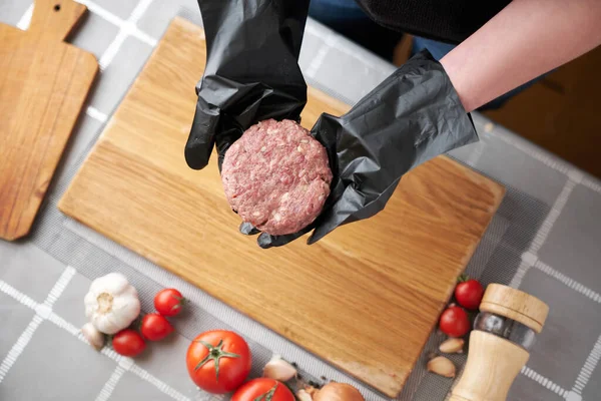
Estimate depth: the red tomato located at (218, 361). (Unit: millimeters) 811 mm.
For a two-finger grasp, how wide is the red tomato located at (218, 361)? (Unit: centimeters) 6.6 cm.
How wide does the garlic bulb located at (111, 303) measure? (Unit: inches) 2.3 in.
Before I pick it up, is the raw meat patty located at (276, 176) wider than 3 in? Yes.
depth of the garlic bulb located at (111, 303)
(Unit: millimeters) 844 mm.
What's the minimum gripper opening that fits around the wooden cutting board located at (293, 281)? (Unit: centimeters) 24.2 cm.
